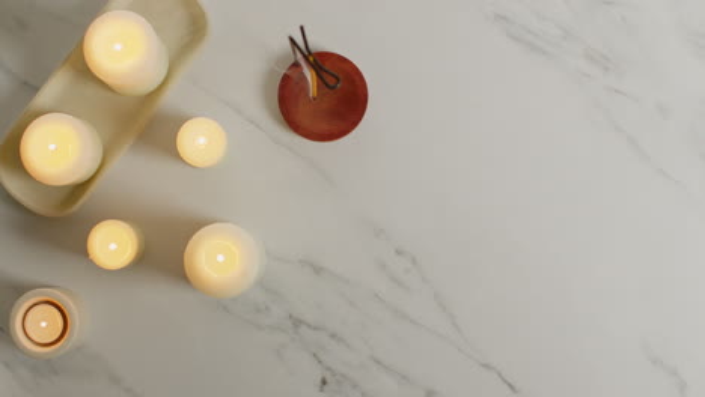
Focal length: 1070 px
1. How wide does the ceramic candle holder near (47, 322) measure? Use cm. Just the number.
7.0
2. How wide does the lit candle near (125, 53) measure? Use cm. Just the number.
6.7
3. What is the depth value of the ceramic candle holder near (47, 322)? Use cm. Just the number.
100.2
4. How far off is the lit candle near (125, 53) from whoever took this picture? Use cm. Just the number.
97.7
